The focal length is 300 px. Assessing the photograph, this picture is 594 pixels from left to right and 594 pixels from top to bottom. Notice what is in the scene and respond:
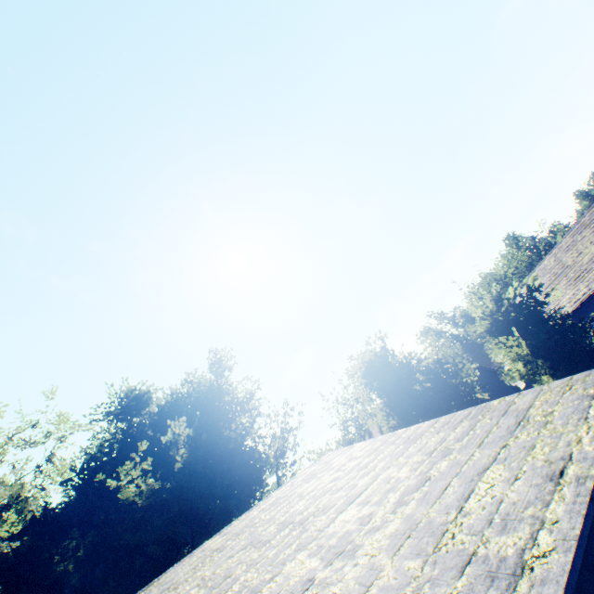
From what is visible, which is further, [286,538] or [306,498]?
[306,498]

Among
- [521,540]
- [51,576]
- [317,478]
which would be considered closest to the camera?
[521,540]

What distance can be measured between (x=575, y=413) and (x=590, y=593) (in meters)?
1.84

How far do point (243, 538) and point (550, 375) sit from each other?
30.7 ft

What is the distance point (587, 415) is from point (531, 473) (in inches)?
40.7

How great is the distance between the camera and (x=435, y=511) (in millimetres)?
2896

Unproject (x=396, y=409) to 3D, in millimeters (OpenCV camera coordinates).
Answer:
(4325, 4888, 12875)

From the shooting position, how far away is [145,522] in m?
23.3

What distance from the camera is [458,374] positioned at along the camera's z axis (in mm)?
13008

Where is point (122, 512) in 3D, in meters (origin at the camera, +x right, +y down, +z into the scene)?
(-17.68, 21.92, 30.17)

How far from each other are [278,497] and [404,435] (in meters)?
3.41

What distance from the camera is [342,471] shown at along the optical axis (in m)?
6.18

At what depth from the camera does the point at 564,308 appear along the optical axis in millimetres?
23875

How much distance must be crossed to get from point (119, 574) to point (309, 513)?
3601 cm

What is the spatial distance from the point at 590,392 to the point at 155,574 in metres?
35.9

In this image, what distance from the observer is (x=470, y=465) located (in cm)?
340

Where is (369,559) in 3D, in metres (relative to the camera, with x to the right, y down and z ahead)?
(0.68, 2.44, 2.76)

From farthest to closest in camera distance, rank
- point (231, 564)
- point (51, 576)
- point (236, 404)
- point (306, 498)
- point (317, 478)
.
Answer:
point (236, 404)
point (51, 576)
point (317, 478)
point (306, 498)
point (231, 564)

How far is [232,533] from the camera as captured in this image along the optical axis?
639 centimetres

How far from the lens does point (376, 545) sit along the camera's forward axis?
2918mm

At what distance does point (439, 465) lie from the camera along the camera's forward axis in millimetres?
3854

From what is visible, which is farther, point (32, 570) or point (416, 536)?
point (32, 570)

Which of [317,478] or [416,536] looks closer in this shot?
[416,536]
